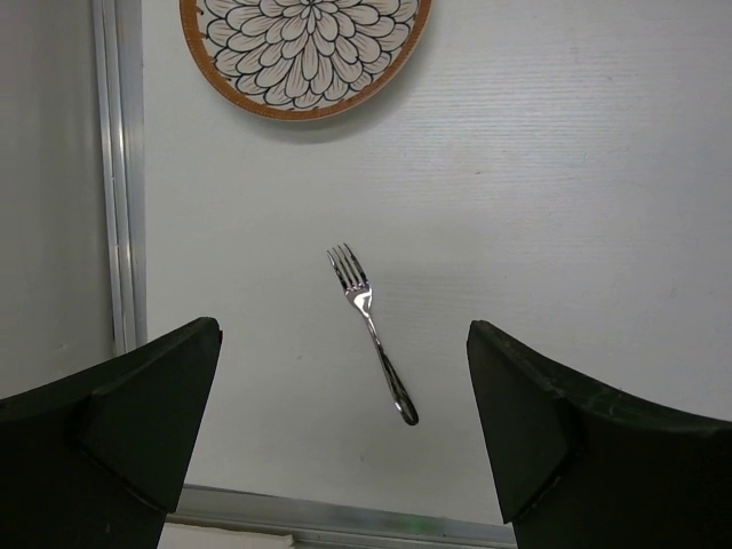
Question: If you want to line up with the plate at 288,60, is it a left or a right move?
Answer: Left

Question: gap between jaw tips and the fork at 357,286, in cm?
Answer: Around 23.7 centimeters

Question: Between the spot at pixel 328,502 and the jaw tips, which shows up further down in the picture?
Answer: The spot at pixel 328,502

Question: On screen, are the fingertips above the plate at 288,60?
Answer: No

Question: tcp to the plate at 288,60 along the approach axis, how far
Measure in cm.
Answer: Around 30.1 centimeters

